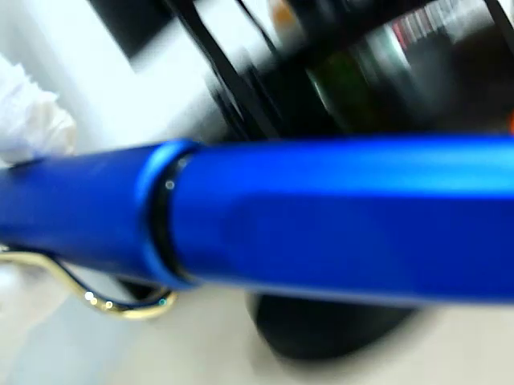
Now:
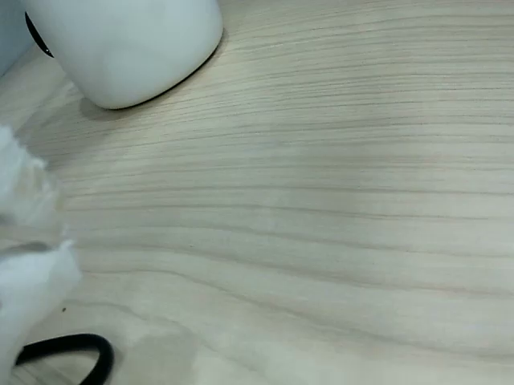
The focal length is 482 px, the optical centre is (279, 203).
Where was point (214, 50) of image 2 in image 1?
out of view
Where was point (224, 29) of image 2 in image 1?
out of view
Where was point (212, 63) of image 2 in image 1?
out of view
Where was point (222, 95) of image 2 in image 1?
out of view
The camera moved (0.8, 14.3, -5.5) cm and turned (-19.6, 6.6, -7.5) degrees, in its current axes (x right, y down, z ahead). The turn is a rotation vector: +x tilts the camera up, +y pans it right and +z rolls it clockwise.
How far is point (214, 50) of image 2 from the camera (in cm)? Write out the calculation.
Same point in image 1: out of view, so can't triangulate
Depth ≈ 13.0 cm
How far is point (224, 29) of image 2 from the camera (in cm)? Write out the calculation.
Same point in image 1: out of view, so can't triangulate
Depth ≈ 13.7 cm
